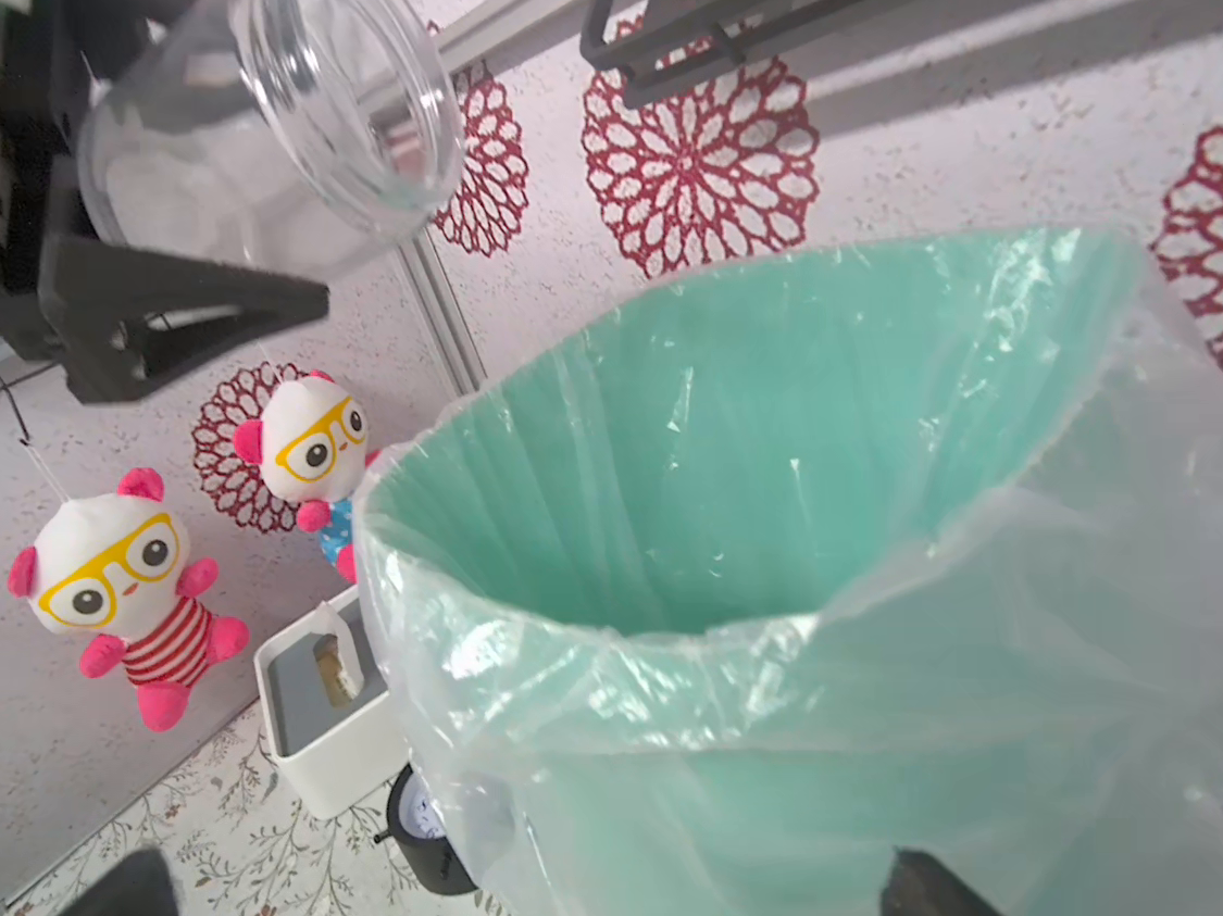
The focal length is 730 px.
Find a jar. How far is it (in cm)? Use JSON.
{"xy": [267, 150], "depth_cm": 19.9}
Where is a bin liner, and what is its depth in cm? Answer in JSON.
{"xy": [1021, 629], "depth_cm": 12.4}
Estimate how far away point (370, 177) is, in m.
0.209
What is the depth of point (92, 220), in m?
0.215
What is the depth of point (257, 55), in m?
0.193
